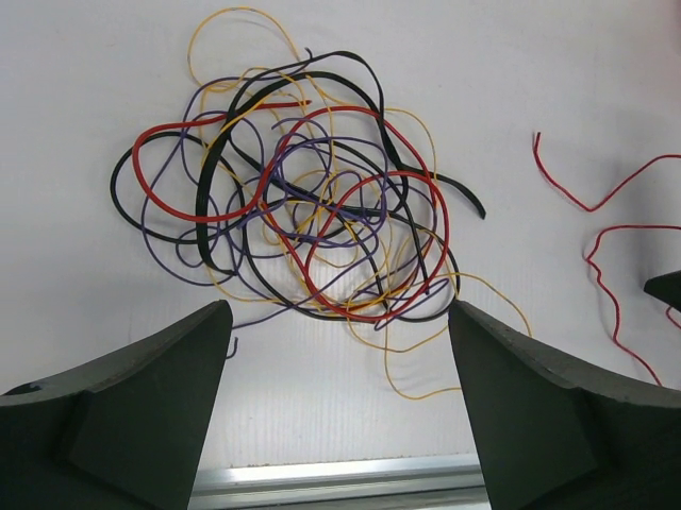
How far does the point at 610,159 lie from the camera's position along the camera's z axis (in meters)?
0.390

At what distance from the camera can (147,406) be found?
0.087 meters

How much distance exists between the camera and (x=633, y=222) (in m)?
0.397

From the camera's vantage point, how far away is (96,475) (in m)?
0.070

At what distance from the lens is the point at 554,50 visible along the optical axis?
0.374m

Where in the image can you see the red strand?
(591, 209)

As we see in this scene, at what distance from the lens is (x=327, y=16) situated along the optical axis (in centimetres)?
31.7

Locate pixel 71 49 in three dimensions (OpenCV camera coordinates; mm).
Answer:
(-167, -145, 270)

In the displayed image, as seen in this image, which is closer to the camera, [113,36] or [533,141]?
[113,36]

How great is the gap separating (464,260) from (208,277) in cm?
20.7

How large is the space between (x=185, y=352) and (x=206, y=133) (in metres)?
0.223

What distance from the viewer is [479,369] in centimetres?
11.5

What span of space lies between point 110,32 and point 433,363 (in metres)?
0.338

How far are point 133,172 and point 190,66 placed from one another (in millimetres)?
86

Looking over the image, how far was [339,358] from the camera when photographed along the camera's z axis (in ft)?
1.033

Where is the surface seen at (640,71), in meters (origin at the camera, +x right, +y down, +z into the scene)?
(0.320, -0.201, 0.402)

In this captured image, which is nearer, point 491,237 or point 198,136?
point 198,136

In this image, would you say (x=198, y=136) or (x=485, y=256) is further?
(x=485, y=256)
